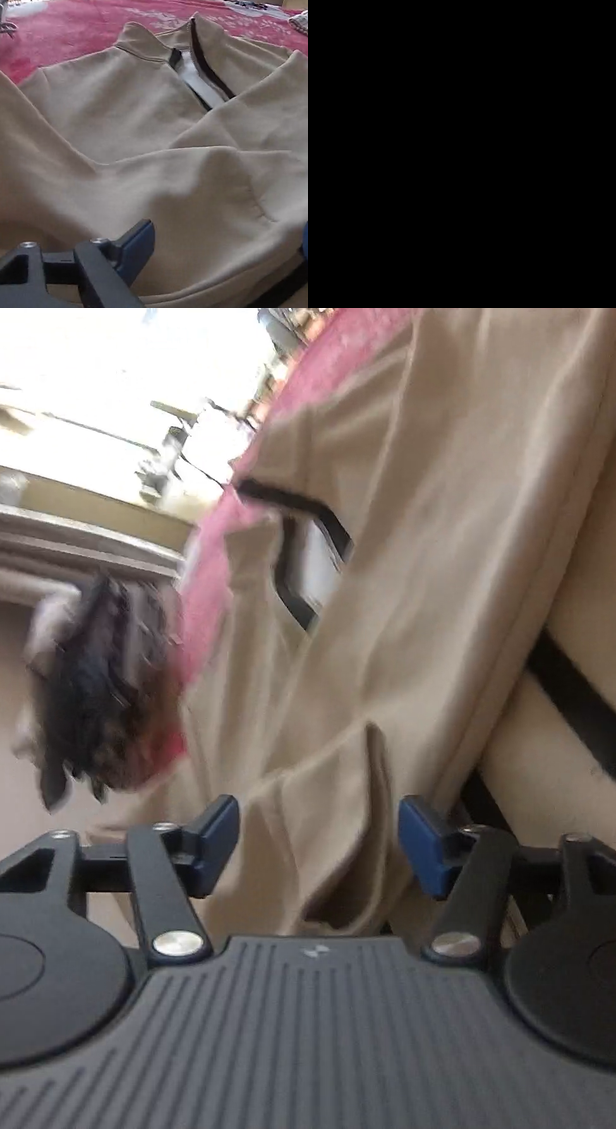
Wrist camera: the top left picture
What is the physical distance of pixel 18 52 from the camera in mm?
451

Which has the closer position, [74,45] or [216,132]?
[216,132]

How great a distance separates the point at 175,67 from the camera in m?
0.457

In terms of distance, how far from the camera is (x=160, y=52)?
0.457m

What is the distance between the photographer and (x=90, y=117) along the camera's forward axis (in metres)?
0.324

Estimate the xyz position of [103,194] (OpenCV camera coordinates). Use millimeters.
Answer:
(-39, 30, 242)

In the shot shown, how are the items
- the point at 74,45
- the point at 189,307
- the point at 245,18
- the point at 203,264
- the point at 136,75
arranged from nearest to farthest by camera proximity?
the point at 189,307 → the point at 203,264 → the point at 136,75 → the point at 74,45 → the point at 245,18

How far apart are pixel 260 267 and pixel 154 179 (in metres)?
0.101

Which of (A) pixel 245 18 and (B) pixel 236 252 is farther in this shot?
(A) pixel 245 18

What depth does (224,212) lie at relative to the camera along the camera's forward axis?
0.771 ft

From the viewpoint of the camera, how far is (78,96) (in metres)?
0.348

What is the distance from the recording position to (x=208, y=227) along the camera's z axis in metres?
0.228

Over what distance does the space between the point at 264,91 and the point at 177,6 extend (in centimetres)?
38.3

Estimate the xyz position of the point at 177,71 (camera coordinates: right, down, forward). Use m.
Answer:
(0.030, -0.116, 0.443)

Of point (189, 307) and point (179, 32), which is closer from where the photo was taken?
point (189, 307)

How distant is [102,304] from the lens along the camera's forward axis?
7.2 cm

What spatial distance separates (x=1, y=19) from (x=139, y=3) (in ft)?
1.031

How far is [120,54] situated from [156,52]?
0.057 metres

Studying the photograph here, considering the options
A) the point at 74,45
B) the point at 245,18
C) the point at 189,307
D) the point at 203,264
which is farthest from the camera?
the point at 245,18

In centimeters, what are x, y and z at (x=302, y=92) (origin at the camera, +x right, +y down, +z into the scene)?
(20.8, -8.9, 41.5)

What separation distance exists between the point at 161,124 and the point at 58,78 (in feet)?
0.462

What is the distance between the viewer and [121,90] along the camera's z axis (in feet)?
1.216

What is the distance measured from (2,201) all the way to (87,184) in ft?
0.232
